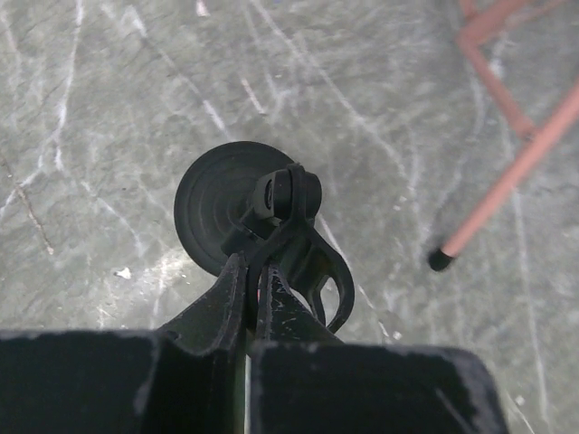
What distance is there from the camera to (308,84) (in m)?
0.372

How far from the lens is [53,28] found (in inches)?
13.46

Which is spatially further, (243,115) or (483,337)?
(483,337)

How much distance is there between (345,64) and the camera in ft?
1.237

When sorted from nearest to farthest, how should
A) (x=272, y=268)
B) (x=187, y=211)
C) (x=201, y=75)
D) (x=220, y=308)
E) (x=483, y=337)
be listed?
(x=220, y=308)
(x=272, y=268)
(x=187, y=211)
(x=201, y=75)
(x=483, y=337)

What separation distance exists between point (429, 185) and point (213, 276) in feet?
0.735

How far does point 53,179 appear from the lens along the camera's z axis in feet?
1.108

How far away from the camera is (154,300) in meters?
0.346

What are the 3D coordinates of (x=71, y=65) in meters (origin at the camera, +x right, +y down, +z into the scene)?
(-0.196, -0.136, 0.343)

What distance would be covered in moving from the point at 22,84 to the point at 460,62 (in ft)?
1.354

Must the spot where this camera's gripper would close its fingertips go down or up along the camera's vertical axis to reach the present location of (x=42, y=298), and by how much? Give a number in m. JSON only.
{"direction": "down", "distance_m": 0.054}

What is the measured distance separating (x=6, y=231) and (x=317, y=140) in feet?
0.952

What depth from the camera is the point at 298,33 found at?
14.64 inches

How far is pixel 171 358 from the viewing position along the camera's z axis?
0.039 m

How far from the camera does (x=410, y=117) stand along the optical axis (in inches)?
15.12

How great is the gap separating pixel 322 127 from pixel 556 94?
24.8 cm

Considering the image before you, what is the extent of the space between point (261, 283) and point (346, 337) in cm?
27.6

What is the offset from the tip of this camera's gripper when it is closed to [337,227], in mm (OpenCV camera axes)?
(57, -9, 222)

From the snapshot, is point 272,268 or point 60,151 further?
point 60,151

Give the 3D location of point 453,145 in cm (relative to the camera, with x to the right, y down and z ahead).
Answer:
(16.1, -7.1, 38.9)

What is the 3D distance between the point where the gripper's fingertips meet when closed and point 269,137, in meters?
0.235

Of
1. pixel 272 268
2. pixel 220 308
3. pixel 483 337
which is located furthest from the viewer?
pixel 483 337

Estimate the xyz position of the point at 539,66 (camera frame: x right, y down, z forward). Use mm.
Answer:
(255, -154, 405)

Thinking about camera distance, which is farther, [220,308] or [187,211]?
[187,211]

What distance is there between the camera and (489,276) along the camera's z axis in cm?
38.9

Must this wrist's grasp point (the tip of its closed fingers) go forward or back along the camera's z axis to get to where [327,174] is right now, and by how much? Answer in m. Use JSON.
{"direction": "forward", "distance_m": 0.222}

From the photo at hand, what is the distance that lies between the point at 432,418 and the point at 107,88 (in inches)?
15.17
